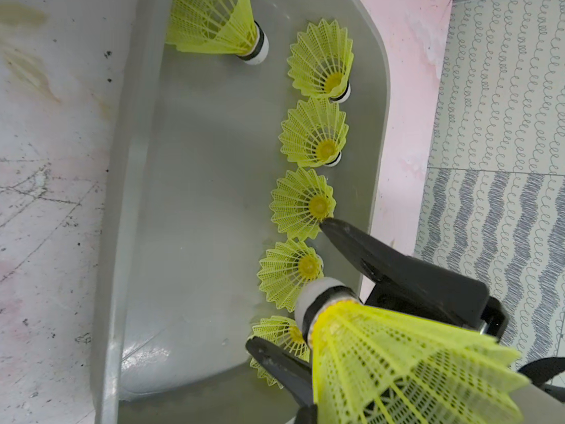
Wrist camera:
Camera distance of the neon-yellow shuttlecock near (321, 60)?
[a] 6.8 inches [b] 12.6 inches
b
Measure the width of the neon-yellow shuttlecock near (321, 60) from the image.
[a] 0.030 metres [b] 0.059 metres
b
